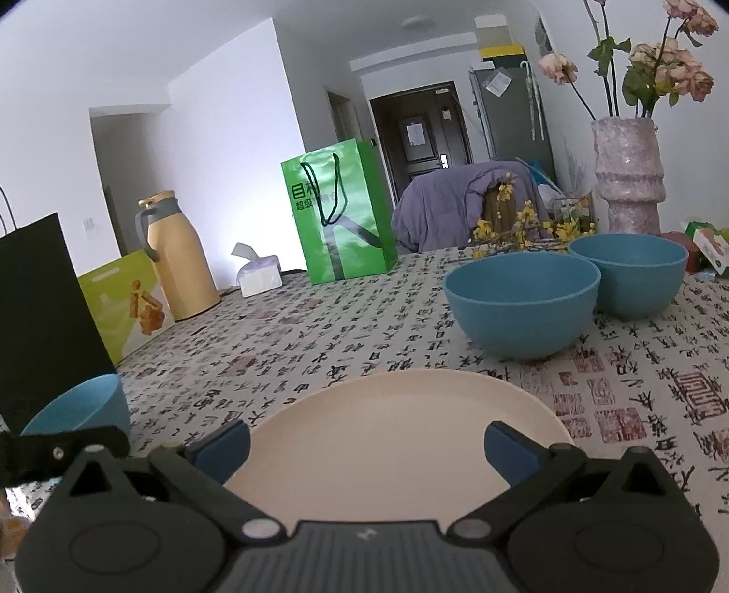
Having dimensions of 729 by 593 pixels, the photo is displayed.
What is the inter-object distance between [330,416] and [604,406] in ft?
0.682

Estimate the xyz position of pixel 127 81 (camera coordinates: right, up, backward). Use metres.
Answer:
(-2.308, 2.221, -2.505)

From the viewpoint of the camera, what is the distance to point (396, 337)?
42.5 centimetres

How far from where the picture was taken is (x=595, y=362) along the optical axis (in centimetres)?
27.1

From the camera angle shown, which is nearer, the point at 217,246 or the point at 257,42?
the point at 257,42

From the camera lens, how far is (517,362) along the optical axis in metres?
0.307

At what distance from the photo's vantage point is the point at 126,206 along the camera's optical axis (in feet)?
12.301

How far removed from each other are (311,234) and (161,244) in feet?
1.222

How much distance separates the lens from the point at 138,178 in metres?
3.546

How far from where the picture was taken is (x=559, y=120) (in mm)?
2152

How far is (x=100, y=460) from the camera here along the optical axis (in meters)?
0.061

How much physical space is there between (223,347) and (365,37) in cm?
437.2

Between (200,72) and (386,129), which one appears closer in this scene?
(200,72)

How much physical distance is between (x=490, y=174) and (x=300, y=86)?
2.505 m

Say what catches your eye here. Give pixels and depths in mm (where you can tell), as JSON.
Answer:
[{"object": "flower vase", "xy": [628, 173], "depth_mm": 462}, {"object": "black bag", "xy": [33, 308]}, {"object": "single blue bowl", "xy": [82, 405], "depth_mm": 325}]

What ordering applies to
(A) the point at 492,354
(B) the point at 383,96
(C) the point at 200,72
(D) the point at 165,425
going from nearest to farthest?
(A) the point at 492,354 → (D) the point at 165,425 → (C) the point at 200,72 → (B) the point at 383,96

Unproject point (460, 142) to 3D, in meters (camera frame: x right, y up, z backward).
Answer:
(1.305, 2.149, -4.531)

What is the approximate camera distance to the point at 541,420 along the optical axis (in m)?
0.179
